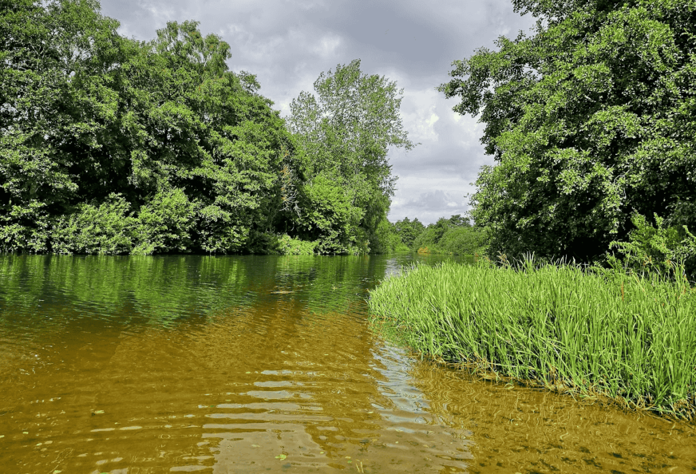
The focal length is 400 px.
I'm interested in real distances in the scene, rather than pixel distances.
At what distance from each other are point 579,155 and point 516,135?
319 cm

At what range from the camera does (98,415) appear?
12.6 feet

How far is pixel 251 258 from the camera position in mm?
30656

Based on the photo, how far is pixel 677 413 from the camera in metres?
4.09

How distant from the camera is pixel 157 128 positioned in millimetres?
31750

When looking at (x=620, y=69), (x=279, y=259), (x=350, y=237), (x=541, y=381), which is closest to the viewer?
(x=541, y=381)

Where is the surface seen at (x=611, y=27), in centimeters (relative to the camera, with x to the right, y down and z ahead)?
(871, -692, 1312)

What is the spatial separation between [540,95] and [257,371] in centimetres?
1608

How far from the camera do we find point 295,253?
42.1 metres

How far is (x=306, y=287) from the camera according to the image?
14.9 meters

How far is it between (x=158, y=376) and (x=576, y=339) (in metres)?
5.16

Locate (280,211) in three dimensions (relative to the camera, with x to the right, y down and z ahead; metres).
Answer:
(-7.40, -2.75, 43.44)

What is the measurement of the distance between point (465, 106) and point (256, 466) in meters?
24.4

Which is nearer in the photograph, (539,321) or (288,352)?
(539,321)

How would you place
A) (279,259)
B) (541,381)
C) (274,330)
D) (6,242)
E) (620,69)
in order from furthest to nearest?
(279,259)
(6,242)
(620,69)
(274,330)
(541,381)

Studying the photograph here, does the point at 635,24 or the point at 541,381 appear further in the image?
the point at 635,24

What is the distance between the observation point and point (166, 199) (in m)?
29.5

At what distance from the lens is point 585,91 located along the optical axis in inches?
539

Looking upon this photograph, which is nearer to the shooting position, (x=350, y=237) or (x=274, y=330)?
(x=274, y=330)

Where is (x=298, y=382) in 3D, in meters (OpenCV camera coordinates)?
(-0.63, 1.83, 4.99)

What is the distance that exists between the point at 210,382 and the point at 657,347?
5.02m

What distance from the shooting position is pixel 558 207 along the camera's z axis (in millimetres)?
15094

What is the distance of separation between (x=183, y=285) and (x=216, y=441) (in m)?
11.1
